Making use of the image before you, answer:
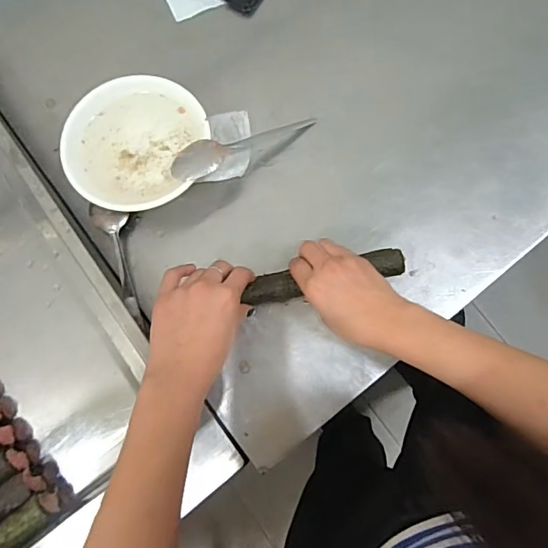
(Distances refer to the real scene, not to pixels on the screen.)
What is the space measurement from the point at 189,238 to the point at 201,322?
0.480 feet

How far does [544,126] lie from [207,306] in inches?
16.81

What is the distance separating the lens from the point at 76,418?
513 millimetres

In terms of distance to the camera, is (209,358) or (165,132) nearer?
(209,358)

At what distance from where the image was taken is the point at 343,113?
1.704 feet

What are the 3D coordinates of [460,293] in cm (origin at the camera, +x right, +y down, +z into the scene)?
(19.9, 2.0, 47.1)

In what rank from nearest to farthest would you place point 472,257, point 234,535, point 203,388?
1. point 203,388
2. point 472,257
3. point 234,535

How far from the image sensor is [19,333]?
0.538m

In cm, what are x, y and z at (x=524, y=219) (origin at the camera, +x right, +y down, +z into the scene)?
(27.5, -6.0, 47.3)

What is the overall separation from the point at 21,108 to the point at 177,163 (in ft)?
0.700

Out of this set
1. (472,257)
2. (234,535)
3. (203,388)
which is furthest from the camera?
(234,535)

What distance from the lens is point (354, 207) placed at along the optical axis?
0.510 metres

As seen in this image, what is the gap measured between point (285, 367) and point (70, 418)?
0.222 metres

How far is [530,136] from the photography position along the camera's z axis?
492mm

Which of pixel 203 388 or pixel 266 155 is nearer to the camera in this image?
pixel 203 388

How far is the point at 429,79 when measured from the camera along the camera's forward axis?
1.663 feet

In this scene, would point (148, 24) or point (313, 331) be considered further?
point (148, 24)

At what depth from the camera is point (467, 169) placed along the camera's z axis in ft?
1.648

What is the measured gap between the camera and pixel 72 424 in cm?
51.4

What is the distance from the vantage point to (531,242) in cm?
46.1

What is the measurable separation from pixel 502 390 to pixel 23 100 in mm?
571

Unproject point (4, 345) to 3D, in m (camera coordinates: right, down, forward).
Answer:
(-0.277, 0.072, 0.544)

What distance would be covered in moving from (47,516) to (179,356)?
0.706ft
